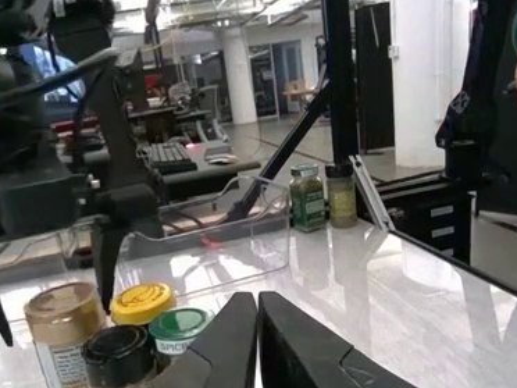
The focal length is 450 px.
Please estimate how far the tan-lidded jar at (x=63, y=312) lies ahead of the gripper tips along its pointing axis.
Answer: Looking down the gripper's axis, the fingertips are behind the tan-lidded jar at (x=63, y=312) by 197 mm.
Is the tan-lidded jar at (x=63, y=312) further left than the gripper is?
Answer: Yes
